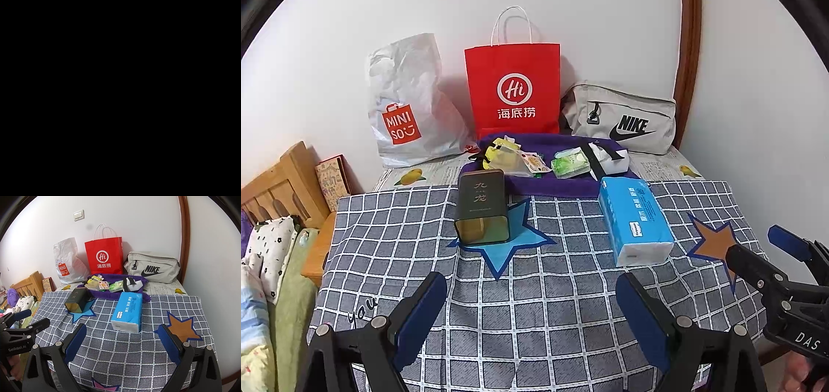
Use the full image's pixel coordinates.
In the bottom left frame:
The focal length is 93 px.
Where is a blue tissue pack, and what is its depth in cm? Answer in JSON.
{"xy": [128, 311], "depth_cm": 30.1}
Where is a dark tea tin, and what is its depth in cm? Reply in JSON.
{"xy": [77, 300], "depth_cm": 36.3}
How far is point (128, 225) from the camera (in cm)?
50.6
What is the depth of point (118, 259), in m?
0.550
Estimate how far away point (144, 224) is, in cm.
49.2
